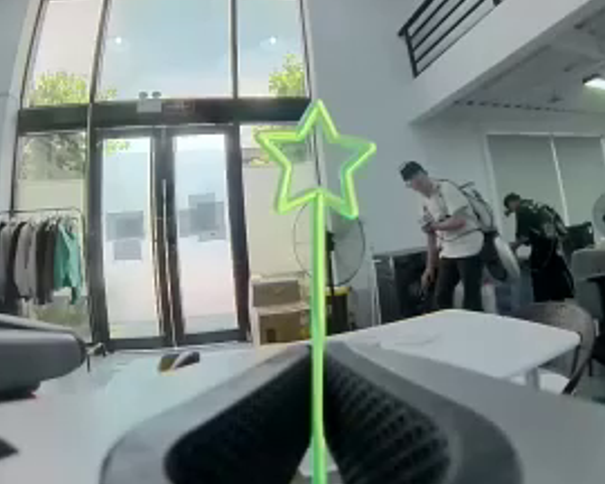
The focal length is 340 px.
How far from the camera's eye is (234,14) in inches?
146.42

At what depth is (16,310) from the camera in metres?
2.916

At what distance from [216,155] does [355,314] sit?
2.334 metres

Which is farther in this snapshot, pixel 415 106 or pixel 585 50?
pixel 415 106

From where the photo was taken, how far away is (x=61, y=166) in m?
3.322

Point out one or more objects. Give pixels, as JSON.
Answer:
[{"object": "stick", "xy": [317, 348]}]

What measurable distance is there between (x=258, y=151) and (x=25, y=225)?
258.7cm

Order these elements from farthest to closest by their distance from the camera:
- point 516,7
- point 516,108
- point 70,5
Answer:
point 516,108, point 70,5, point 516,7

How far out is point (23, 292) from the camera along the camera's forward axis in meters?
2.720

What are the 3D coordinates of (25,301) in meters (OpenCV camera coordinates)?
(-2.922, 0.743, 3.104)

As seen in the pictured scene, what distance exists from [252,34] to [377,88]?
1.791 metres

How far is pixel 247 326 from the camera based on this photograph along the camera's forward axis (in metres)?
3.770

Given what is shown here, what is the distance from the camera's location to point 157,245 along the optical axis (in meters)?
3.587

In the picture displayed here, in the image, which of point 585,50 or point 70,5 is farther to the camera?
point 70,5

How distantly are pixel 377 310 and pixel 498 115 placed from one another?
11.387 ft

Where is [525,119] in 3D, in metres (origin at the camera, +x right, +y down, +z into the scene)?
(3.529, -1.809, 4.449)

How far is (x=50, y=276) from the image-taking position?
109.56 inches

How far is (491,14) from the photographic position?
2275 millimetres
